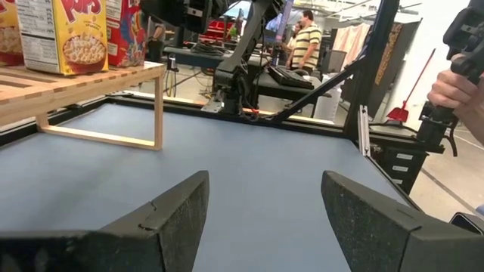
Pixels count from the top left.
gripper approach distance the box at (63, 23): 15.5cm
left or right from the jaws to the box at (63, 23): left
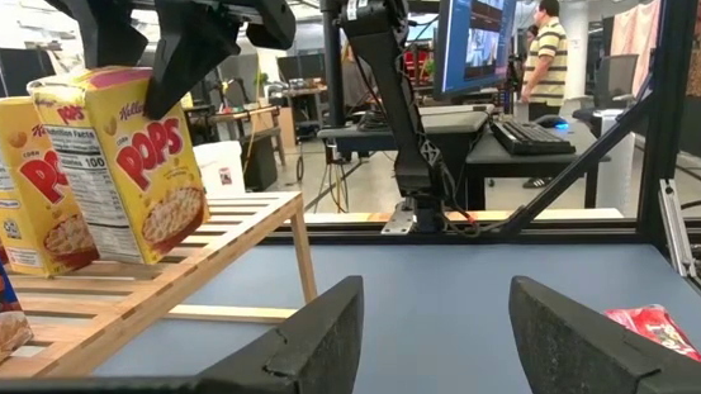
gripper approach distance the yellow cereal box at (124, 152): 16.4cm
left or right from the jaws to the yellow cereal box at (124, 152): left
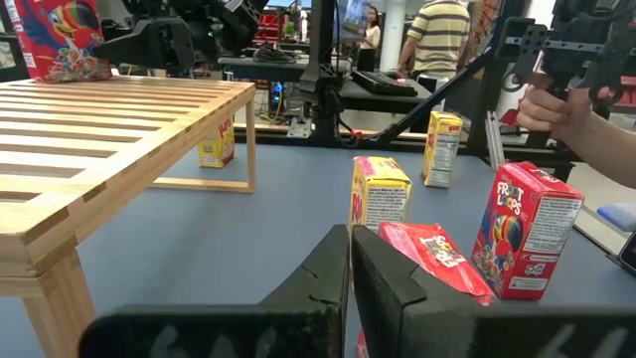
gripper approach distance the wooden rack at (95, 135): 10.3cm
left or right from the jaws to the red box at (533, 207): right
